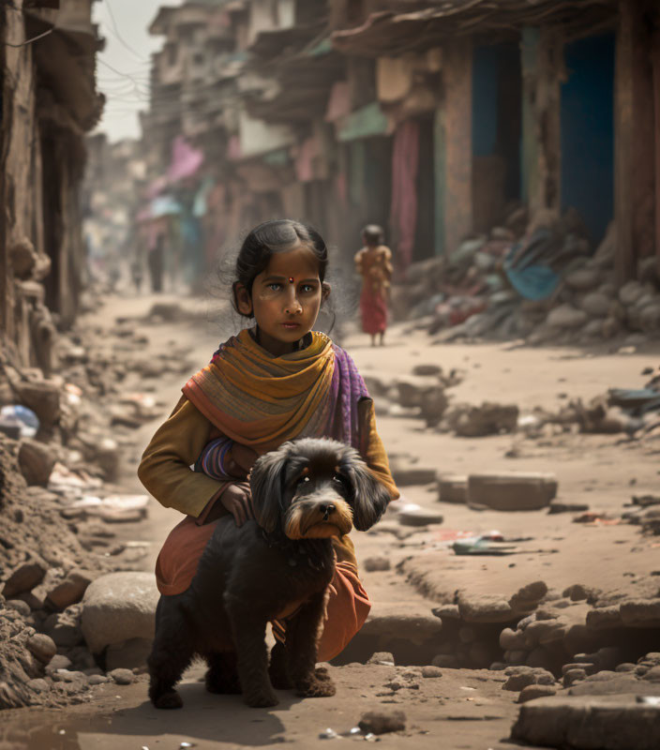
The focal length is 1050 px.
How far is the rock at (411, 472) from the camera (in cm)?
798.0
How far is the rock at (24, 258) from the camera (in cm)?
902.3
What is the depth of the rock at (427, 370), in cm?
1171.9
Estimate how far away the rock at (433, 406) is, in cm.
1033.6
